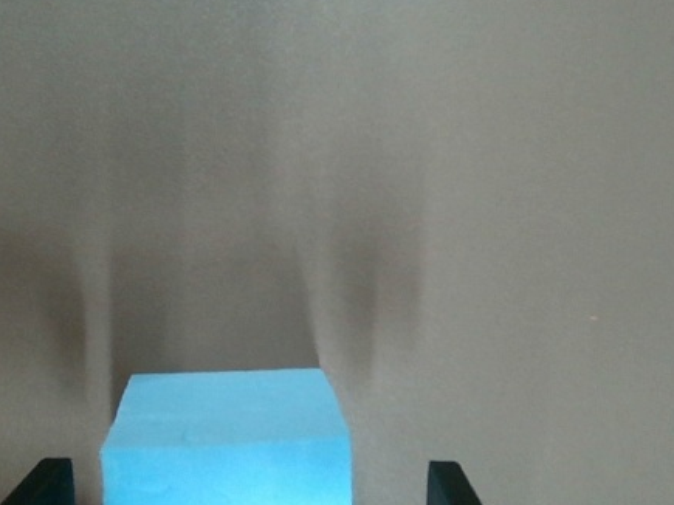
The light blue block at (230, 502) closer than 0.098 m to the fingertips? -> Yes
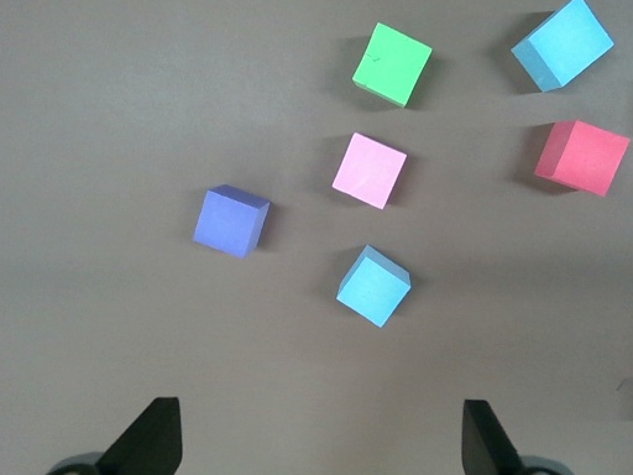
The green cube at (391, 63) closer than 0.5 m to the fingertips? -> Yes
